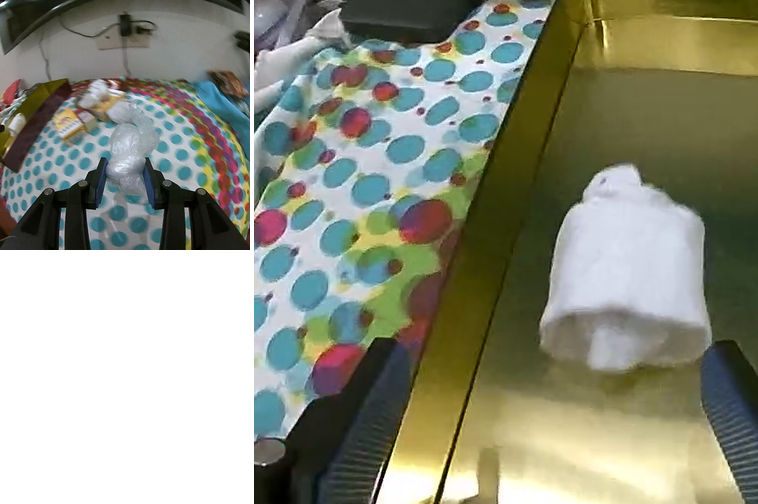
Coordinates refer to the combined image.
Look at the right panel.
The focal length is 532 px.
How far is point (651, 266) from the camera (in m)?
0.172
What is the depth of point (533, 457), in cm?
18.2
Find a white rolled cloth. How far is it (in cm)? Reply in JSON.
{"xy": [628, 271], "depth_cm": 17.0}
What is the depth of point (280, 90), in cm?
36.0
